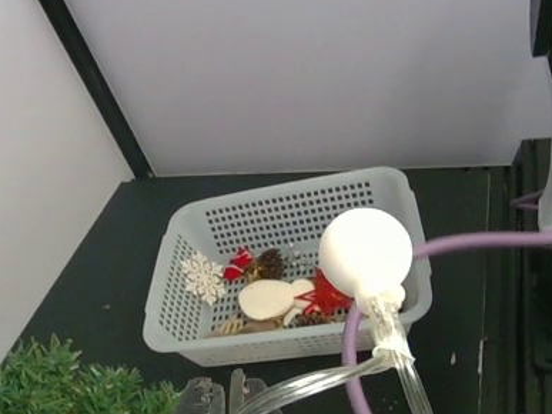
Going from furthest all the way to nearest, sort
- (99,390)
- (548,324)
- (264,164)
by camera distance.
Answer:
(264,164), (548,324), (99,390)

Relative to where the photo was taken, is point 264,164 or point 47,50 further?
point 264,164

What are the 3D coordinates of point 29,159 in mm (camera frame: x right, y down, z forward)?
(-418, -81, 916)

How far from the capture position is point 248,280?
0.83m

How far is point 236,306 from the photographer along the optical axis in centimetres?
81.7

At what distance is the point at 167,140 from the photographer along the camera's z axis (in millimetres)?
1133

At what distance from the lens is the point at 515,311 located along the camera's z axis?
2.307 ft

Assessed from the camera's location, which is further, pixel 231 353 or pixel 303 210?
pixel 303 210

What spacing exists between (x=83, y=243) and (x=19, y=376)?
2.309 feet

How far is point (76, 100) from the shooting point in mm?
1026

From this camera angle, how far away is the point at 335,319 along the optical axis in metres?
0.74

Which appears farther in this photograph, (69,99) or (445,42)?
(69,99)

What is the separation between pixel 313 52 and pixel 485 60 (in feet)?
0.84

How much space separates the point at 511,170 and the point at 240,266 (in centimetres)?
44.3

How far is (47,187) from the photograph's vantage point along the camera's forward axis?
0.96 metres

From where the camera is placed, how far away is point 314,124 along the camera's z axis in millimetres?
1007

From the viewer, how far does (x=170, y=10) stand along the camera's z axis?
922 millimetres

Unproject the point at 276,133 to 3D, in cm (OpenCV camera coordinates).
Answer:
(-0.2, -13.6, 104.5)

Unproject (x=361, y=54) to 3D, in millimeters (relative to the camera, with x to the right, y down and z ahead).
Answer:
(131, -236, 887)

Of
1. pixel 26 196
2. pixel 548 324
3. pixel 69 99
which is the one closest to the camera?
pixel 548 324

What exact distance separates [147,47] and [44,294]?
0.47 metres

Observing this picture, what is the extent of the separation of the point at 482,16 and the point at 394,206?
11.42 inches

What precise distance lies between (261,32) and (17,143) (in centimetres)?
43.9
